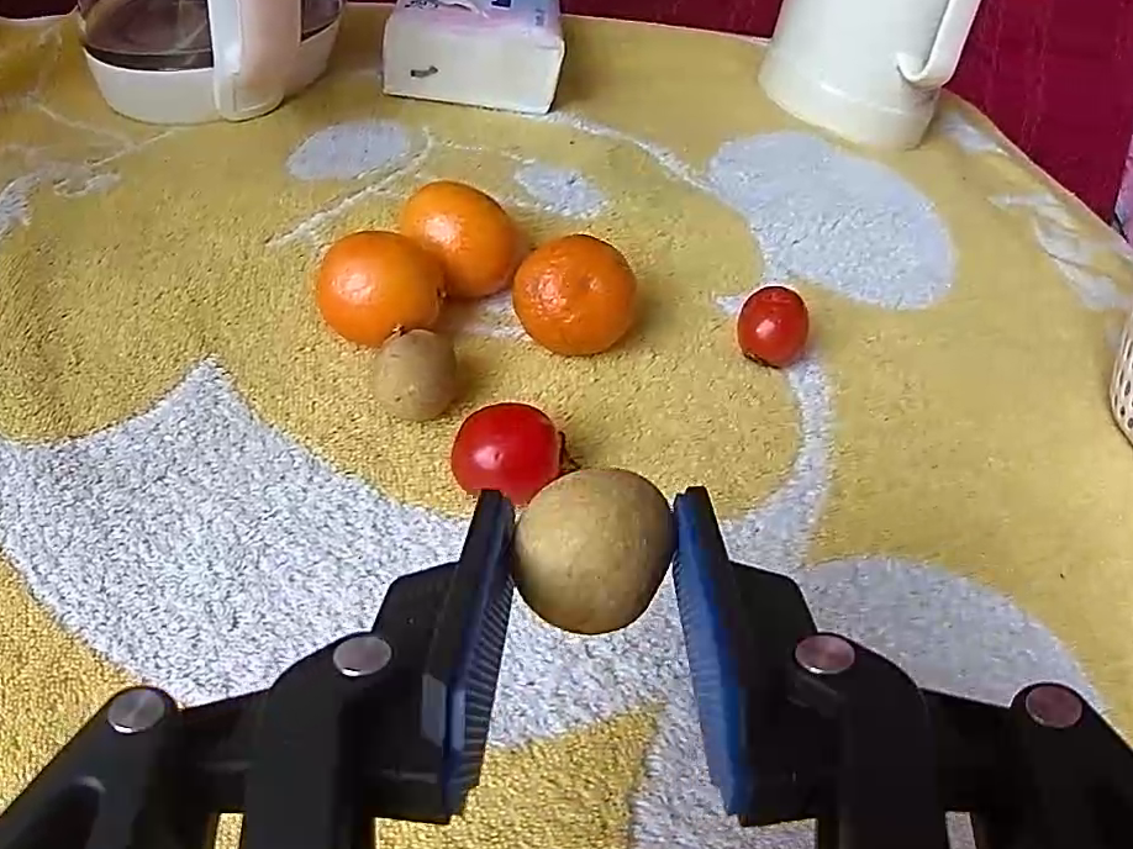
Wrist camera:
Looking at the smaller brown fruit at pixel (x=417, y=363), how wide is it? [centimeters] 2.5 cm
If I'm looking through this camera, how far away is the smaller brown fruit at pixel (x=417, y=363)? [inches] 8.4 in
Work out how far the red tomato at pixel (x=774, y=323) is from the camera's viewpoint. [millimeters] 262 mm
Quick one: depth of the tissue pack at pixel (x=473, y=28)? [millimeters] 368 mm
